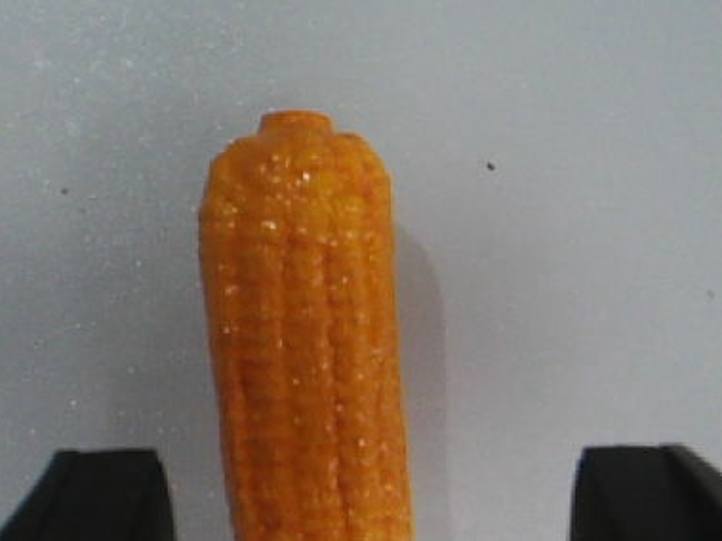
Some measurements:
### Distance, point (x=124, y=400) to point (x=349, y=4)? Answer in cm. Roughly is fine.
12 centimetres

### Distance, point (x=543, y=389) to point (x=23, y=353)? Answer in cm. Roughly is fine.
13 centimetres

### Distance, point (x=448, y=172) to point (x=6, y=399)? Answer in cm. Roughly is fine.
13 centimetres

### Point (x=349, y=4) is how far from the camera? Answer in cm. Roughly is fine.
25 centimetres

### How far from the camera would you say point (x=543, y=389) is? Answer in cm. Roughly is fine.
24 centimetres

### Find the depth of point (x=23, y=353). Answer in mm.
242 millimetres

